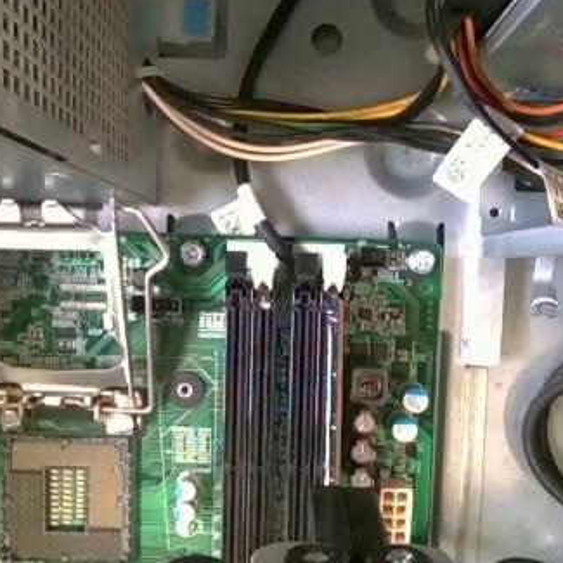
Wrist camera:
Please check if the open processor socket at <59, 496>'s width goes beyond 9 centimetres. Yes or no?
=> no
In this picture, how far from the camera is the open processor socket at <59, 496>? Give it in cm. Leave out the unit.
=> 22.2
